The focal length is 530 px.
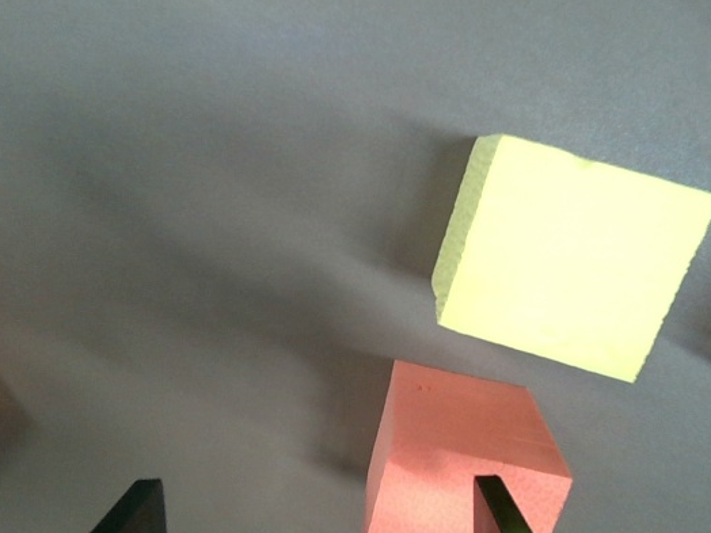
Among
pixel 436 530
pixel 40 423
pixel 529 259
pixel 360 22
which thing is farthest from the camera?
pixel 40 423

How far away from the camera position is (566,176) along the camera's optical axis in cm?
14.6

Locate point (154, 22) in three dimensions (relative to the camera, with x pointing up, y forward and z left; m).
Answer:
(0.091, 0.199, 0.075)

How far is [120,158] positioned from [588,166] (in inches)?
6.80

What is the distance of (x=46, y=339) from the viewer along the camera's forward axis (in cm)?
23.5

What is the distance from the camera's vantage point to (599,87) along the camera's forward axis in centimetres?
19.2

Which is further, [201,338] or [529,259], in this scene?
[201,338]

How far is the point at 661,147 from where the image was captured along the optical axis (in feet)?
0.638

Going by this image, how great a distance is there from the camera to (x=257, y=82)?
202mm

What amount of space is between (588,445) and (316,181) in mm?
162

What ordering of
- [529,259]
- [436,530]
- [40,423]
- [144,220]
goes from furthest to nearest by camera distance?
[40,423] > [144,220] > [436,530] > [529,259]

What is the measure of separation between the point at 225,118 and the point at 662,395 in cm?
21.1

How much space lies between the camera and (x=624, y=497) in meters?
0.228

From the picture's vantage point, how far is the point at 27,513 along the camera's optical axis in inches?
10.20

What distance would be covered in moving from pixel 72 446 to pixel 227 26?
0.203 metres

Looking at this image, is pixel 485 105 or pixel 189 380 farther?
pixel 189 380

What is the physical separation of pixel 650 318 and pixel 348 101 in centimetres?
12.8

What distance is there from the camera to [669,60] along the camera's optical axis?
0.616ft

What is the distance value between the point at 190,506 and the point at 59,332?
0.103 meters

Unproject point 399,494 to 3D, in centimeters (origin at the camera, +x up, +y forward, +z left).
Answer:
(-7.6, 17.1, -1.5)

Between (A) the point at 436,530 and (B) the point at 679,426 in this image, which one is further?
(B) the point at 679,426

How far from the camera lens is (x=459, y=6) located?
19.0 cm

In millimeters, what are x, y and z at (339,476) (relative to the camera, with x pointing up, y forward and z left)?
(-98, 238, 7)
